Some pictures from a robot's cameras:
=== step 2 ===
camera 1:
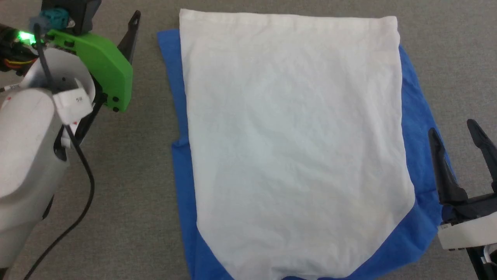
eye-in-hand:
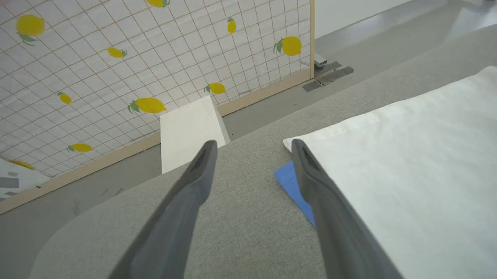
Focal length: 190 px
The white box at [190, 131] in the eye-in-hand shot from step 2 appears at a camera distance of 70 cm.
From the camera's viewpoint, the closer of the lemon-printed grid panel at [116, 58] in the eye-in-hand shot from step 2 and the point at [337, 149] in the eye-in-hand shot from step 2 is the point at [337, 149] in the eye-in-hand shot from step 2.
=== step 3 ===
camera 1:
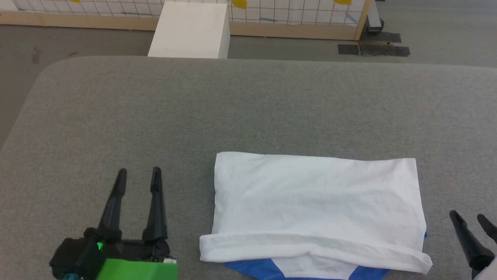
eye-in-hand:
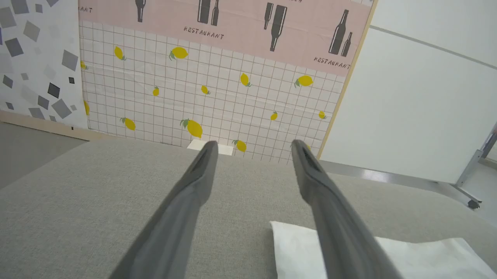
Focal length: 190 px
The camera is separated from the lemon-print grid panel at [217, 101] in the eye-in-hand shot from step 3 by 96 cm.
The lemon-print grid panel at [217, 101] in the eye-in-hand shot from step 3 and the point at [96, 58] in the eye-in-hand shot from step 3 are 61 cm apart.
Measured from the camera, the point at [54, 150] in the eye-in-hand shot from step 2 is 74 cm away.
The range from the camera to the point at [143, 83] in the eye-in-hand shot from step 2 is 67 cm.
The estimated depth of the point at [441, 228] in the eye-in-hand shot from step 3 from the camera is 39 cm.
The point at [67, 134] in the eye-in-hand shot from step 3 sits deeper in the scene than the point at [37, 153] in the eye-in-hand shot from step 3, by 17 cm.
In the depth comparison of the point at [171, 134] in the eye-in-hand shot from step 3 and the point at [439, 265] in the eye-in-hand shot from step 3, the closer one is the point at [439, 265] in the eye-in-hand shot from step 3.
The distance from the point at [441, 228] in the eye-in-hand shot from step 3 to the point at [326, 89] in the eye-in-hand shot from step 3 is 68 cm.
